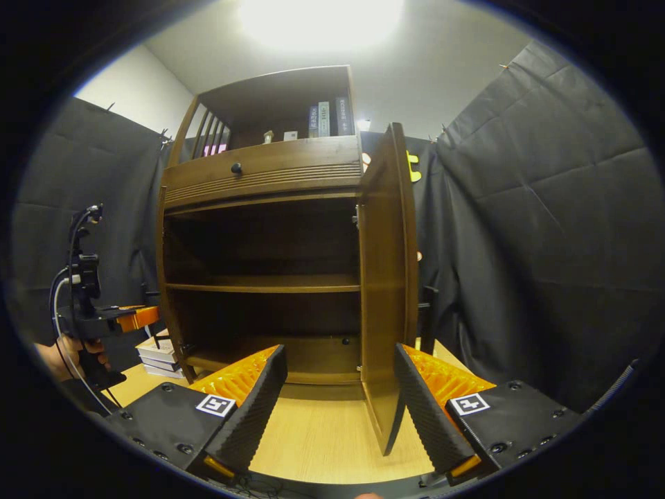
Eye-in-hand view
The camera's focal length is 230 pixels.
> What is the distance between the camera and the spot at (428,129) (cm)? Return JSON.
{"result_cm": 130.4}
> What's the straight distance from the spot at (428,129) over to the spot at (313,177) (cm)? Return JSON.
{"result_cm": 139.1}
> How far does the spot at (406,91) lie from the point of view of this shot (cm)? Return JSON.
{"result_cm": 123.0}
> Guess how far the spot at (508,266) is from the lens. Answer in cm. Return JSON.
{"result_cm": 69.7}
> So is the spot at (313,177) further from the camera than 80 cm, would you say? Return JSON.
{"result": false}
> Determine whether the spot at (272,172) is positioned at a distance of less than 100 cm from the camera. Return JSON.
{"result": true}
